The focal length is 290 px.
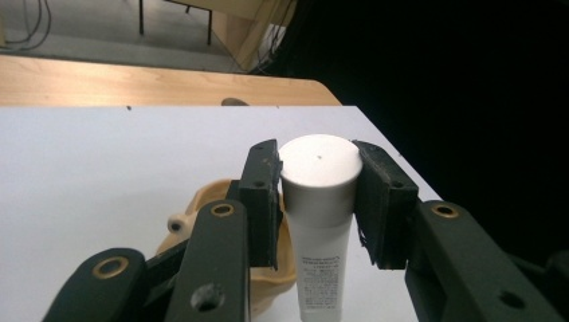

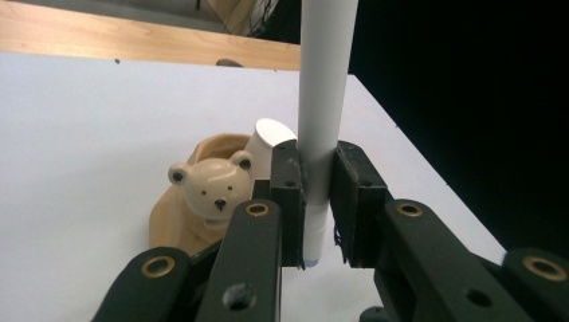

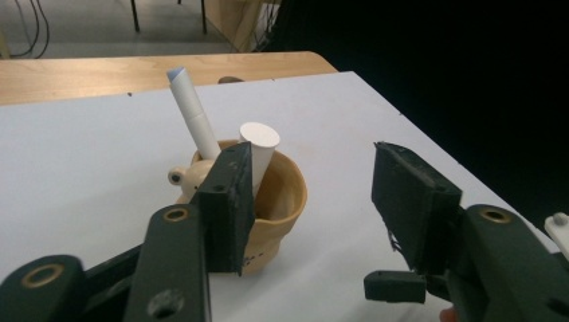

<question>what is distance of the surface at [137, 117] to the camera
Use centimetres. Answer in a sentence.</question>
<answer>The surface at [137, 117] has a depth from the camera of 29.4 cm.</answer>
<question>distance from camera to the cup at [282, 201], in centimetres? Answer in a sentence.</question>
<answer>Measured from the camera, the cup at [282, 201] is 21.5 cm away.</answer>
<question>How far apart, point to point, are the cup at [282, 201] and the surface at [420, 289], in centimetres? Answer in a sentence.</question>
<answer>The real-world distance between the cup at [282, 201] and the surface at [420, 289] is approximately 11.0 cm.</answer>
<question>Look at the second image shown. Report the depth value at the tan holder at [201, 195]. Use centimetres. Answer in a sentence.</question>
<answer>The depth at the tan holder at [201, 195] is 11.7 cm.</answer>
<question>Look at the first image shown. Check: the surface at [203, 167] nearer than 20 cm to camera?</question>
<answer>no</answer>
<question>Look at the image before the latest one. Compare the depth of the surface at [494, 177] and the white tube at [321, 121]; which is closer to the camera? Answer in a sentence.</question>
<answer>Measured from the camera, the closer of the surface at [494, 177] and the white tube at [321, 121] is the white tube at [321, 121].</answer>
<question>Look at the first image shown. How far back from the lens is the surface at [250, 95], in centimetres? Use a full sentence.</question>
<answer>The camera's distance to the surface at [250, 95] comes out to 45.0 cm.</answer>
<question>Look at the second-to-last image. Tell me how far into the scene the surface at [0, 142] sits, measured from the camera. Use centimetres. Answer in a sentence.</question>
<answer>The z-distance from the camera to the surface at [0, 142] is 18.1 cm.</answer>
